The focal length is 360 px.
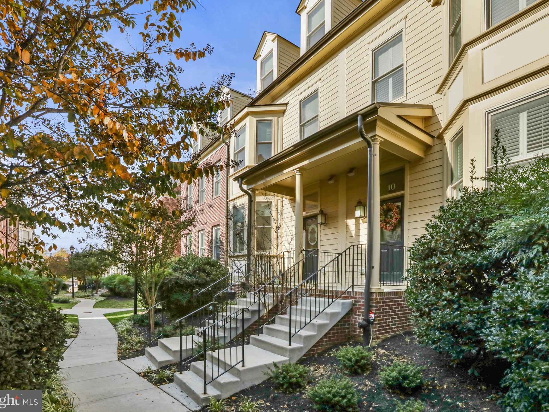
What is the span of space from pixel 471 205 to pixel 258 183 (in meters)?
6.85

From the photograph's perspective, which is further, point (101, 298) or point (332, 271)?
point (101, 298)

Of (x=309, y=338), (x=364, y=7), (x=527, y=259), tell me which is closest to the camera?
(x=527, y=259)

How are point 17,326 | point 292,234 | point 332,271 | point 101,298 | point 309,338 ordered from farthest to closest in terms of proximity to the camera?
1. point 101,298
2. point 292,234
3. point 332,271
4. point 309,338
5. point 17,326

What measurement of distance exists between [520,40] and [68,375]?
30.0ft

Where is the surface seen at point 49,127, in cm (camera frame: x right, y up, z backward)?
(-314, 110, -514)

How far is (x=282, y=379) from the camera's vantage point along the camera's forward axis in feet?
16.6

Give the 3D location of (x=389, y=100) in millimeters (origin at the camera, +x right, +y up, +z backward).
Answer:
(2828, 2591, -8770)

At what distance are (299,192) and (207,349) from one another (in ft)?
13.6

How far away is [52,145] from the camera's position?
3.59 meters

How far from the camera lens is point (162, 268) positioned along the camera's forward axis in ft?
34.6

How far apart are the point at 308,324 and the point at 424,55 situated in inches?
244

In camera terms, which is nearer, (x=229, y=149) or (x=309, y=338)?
(x=309, y=338)

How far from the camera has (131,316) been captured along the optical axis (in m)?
11.8

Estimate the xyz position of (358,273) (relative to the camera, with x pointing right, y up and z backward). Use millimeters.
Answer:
(2024, -1617, -8635)

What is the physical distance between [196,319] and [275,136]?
6542mm

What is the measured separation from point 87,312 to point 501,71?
16.4 metres

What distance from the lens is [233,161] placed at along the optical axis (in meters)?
5.89

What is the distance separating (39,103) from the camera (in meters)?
4.30

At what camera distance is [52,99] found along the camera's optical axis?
150 inches

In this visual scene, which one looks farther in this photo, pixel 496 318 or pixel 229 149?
pixel 229 149

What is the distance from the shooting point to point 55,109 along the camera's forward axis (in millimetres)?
4445

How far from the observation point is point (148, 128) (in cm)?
503
